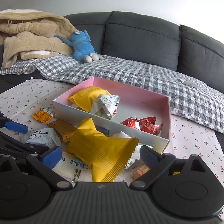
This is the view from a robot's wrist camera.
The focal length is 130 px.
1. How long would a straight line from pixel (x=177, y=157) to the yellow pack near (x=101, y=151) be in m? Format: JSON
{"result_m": 0.183}
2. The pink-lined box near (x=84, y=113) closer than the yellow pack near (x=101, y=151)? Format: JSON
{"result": false}
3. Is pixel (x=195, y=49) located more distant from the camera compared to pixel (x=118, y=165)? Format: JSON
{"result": true}
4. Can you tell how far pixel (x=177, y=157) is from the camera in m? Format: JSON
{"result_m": 0.229}
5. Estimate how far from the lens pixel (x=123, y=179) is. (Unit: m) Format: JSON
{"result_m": 0.177}
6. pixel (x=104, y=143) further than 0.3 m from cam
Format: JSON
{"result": false}
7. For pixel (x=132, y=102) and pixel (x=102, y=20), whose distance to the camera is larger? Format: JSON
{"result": "pixel (x=102, y=20)"}
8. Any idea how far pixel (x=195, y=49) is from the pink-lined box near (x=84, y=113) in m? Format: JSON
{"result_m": 0.910}
